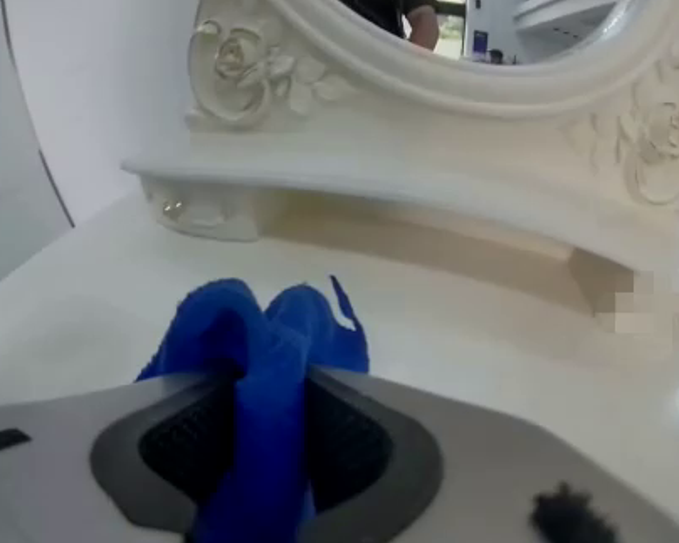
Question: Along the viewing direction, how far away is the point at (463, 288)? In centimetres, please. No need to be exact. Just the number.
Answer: 25

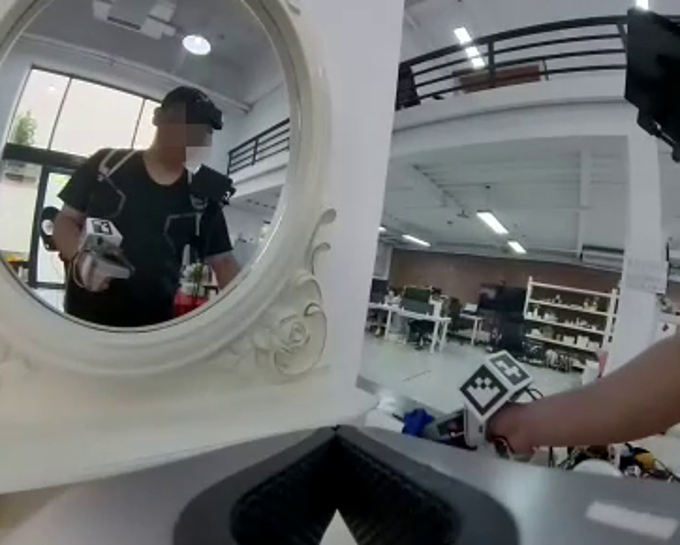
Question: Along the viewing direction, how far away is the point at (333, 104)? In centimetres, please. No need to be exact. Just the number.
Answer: 50

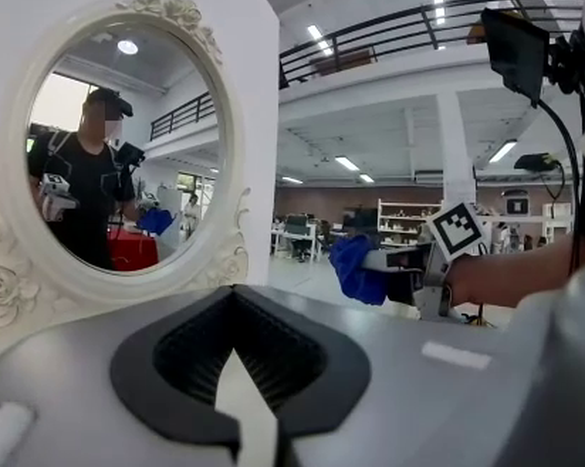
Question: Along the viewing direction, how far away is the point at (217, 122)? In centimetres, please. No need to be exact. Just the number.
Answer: 52

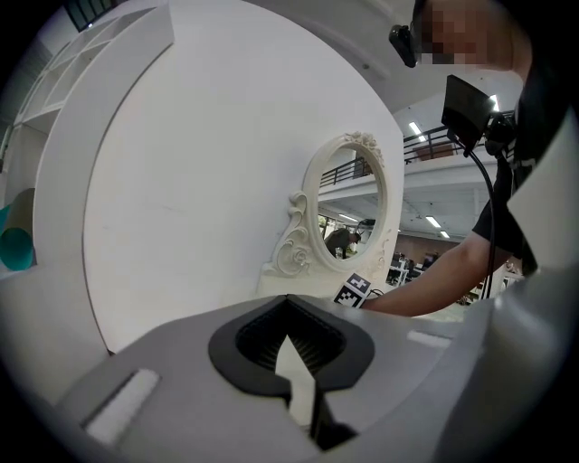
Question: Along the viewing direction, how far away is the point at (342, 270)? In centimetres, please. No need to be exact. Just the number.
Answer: 58

